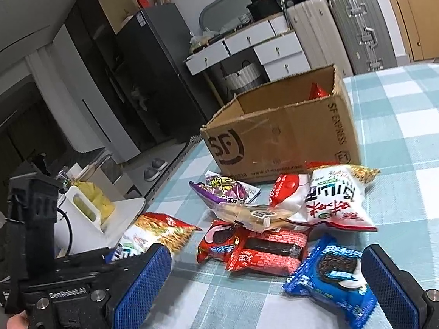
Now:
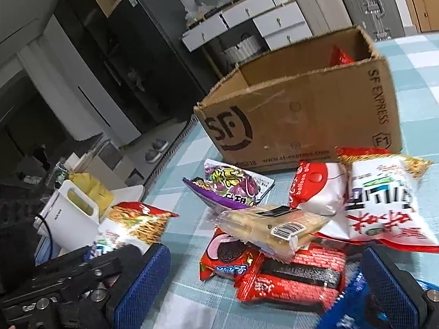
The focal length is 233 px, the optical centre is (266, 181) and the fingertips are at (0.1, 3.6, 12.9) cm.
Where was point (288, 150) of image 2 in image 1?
[271, 165]
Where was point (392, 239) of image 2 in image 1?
[338, 222]
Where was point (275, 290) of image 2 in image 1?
[254, 259]
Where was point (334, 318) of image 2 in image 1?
[296, 280]
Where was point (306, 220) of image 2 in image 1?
[279, 211]
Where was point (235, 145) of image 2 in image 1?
[230, 160]
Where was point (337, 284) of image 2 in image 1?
[299, 255]
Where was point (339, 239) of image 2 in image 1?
[300, 223]
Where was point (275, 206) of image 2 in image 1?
[258, 204]
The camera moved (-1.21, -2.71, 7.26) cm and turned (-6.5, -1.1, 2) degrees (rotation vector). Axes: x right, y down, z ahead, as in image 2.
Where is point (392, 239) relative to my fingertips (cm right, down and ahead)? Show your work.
In image 1: (338, 222)
Lens distortion: too large to triangulate
Depth by eye ≈ 13.3 cm
Right of the camera ≈ 8.3 cm
Down from the camera ≈ 3.8 cm
From the fingertips = (right, down, depth) - fingertips = (8.3, 3.8, 13.3) - (0.1, 3.6, 12.9) = (8.2, 0.2, 0.4) cm
Is that point where the fingertips would close? no
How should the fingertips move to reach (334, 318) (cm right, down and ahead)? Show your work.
In image 1: (296, 280)
Lens distortion: too large to triangulate
Depth by eye ≈ 13.0 cm
Right of the camera ≈ 4.5 cm
Down from the camera ≈ 9.1 cm
From the fingertips = (right, down, depth) - fingertips = (4.5, 9.1, 13.0) - (0.1, 3.6, 12.9) = (4.4, 5.5, 0.1) cm
Is that point where the fingertips would close? no
